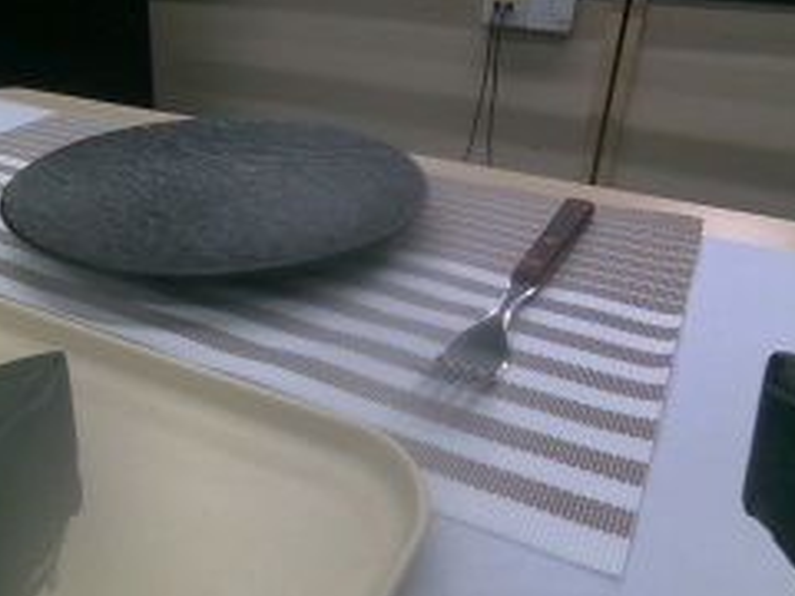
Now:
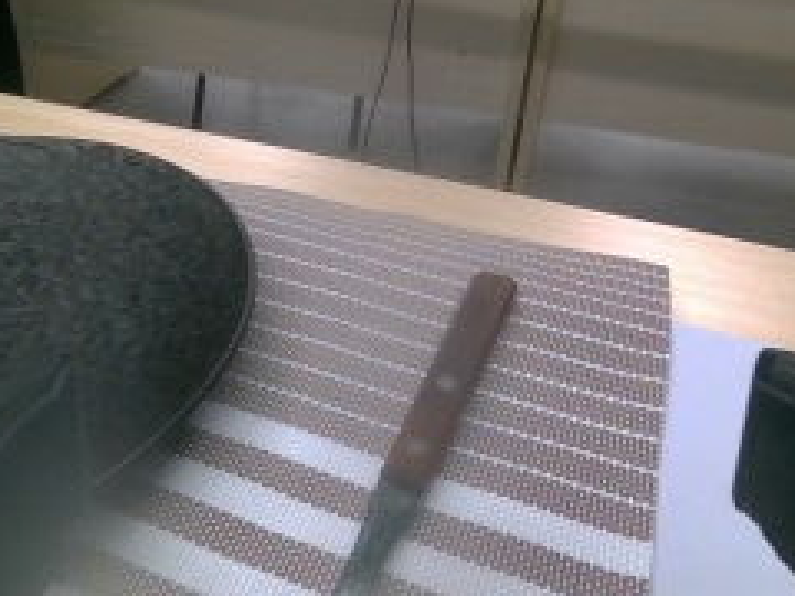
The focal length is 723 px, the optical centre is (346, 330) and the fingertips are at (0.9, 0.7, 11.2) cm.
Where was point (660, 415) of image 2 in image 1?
[690, 270]
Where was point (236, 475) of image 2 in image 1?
[420, 277]
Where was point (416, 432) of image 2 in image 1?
[533, 255]
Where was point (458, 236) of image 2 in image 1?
[551, 194]
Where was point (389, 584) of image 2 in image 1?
[520, 320]
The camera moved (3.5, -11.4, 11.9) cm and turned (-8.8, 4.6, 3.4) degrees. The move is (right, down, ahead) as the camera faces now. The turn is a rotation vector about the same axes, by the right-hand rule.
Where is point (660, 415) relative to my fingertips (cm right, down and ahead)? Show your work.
Same point in image 1: (690, 270)
Lens distortion: small
Without the rotation = (690, 270) rotated by (8.8, -4.6, -3.4) degrees = (622, 141)
Parallax in y = 141 - 415 = -274 px
Pixels from centre = 141 - 330 = -189 px
Depth = (focal length × move down - pixels from centre × move ahead) / parallax = (723 × (-11.4) - (-189) × 11.9) / (-274) = (-8242.2 - (-2249.1)) / (-274) = -5993.1 / (-274) = 21.9 cm
Right of the camera = (x - centre x) × depth / focal length = (660 - 346) × 21.9 / 723 = 9.5 cm
Down from the camera = (y - centre y) × depth / focal length = (415 - 330) × 21.9 / 723 = 2.6 cm
Offset = (right, down, depth) - fingertips = (9.5, 2.6, 21.9) - (0.9, 0.7, 11.2) = (8.6, 1.9, 10.7) cm
Is that point where the fingertips would close? no
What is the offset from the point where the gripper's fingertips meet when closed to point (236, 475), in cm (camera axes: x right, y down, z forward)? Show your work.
Same point in image 1: (420, 277)
Lens distortion: small
Without the rotation = (420, 277) rotated by (8.8, -4.6, -3.4) degrees = (356, 161)
Parallax in y = 161 - 475 = -314 px
Pixels from centre = 161 - 330 = -169 px
Depth = (focal length × move down - pixels from centre × move ahead) / parallax = (723 × (-11.4) - (-169) × 11.9) / (-314) = (-8242.2 - (-2011.1)) / (-314) = -6231.1 / (-314) = 19.8 cm
Right of the camera = (x - centre x) × depth / focal length = (236 - 346) × 19.8 / 723 = -3.0 cm
Down from the camera = (y - centre y) × depth / focal length = (475 - 330) × 19.8 / 723 = 4.0 cm
Offset = (right, down, depth) - fingertips = (-3.0, 4.0, 19.8) - (0.9, 0.7, 11.2) = (-3.9, 3.3, 8.6) cm
Is that point where the fingertips would close? no
